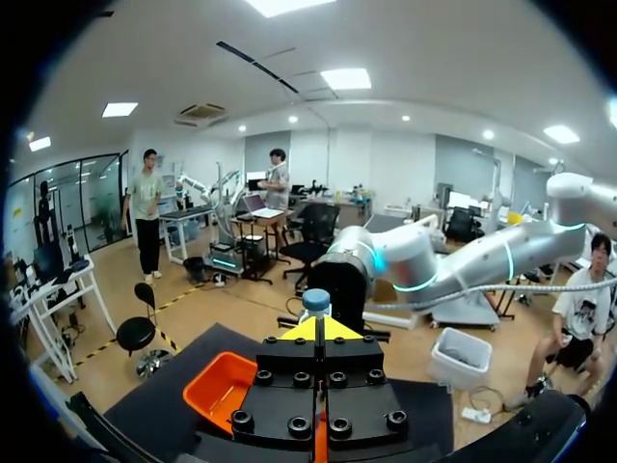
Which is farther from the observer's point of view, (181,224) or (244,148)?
(244,148)

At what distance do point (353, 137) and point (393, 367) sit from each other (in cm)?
460.9

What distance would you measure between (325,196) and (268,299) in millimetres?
2978

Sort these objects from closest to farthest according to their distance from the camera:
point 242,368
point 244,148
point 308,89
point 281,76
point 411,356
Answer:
point 242,368 → point 411,356 → point 281,76 → point 308,89 → point 244,148

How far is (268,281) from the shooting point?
90.66 inches

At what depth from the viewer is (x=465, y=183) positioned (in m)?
3.868

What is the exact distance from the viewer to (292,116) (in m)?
3.666

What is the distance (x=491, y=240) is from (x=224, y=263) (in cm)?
258.9

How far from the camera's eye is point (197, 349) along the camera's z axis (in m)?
0.430

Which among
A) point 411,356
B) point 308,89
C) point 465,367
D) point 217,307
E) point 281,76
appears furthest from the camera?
point 308,89

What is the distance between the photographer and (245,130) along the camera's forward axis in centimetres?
463.3

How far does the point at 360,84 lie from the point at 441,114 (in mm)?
1595

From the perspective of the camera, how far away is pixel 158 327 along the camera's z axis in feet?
4.348

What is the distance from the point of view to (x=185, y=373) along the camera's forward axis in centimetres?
34.2

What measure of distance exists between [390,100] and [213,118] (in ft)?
11.514

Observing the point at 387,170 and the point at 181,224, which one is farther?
the point at 387,170

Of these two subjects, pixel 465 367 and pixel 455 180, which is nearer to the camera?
pixel 465 367

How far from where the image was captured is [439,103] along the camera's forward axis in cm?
233.8

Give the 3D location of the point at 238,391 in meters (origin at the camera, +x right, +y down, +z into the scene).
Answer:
(-0.177, 0.335, 0.341)

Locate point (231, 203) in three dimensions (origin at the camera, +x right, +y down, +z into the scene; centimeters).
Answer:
(-121.6, -53.7, 267.8)

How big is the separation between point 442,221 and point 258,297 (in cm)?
377.5

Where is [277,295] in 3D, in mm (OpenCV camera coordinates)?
(-433, 577, 2087)

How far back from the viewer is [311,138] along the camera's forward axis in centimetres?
482.8
